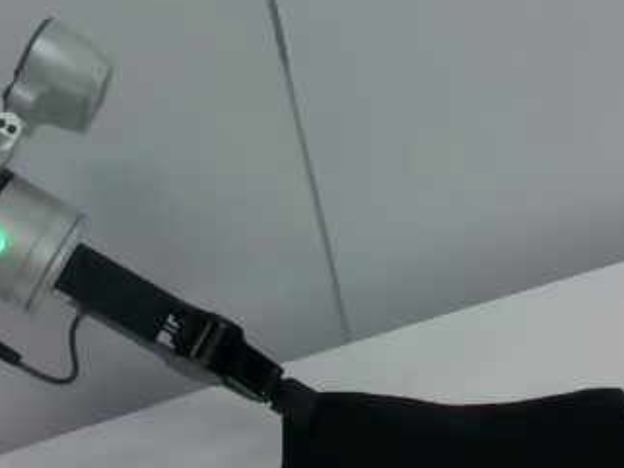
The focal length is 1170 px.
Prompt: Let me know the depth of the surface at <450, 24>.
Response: Approximately 79.3 centimetres.

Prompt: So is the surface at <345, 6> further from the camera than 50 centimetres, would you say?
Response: Yes.

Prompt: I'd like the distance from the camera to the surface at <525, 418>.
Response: Approximately 60.0 centimetres.

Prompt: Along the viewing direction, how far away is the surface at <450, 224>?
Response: Approximately 83.9 centimetres.

